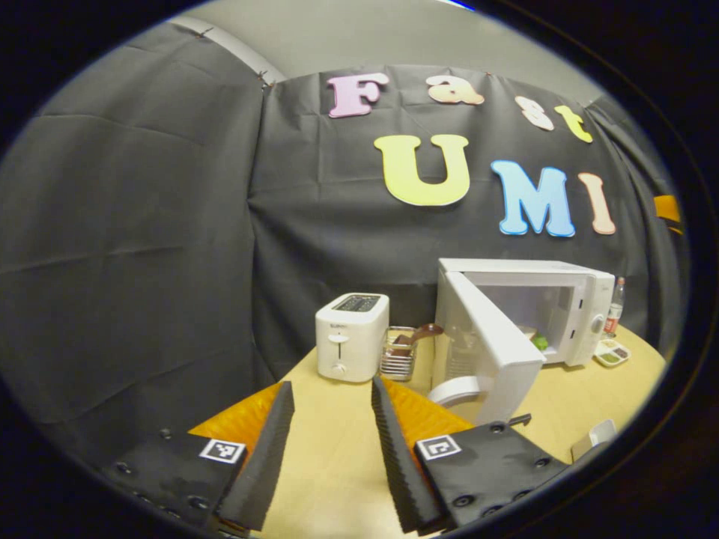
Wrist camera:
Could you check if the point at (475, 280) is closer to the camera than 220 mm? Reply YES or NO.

NO

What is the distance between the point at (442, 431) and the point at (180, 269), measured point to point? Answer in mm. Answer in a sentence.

As the crow flies, the point at (442, 431) to the point at (180, 269) is 720 mm.

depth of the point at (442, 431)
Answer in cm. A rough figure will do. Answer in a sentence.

The distance from the camera to the point at (442, 431) is 8 cm.

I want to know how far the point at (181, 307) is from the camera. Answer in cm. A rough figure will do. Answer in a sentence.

The point at (181, 307) lies at roughly 54 cm from the camera.

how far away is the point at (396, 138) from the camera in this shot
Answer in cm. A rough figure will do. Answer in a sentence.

The point at (396, 138) is at a depth of 80 cm.

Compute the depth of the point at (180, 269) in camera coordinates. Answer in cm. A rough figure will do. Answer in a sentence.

Along the camera's viewing axis, the point at (180, 269) is 54 cm out.

